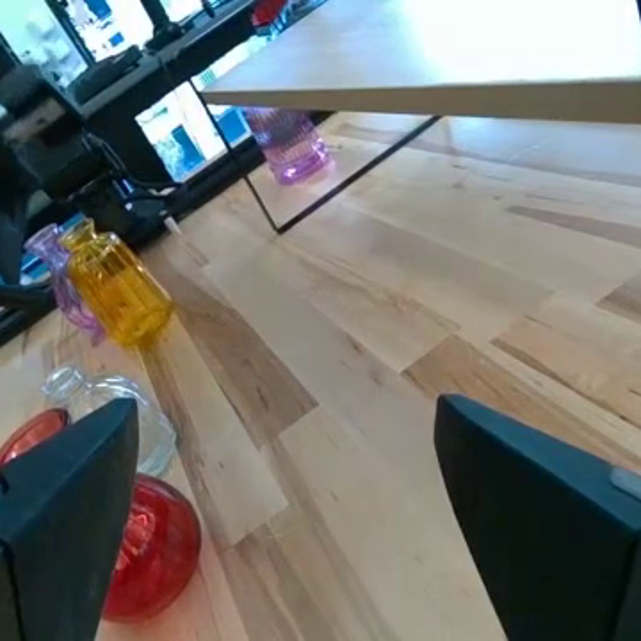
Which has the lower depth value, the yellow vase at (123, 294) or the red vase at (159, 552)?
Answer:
The red vase.
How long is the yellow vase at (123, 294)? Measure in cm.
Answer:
11.5 cm.
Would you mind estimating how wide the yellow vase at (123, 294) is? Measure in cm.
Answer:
5.8 cm.
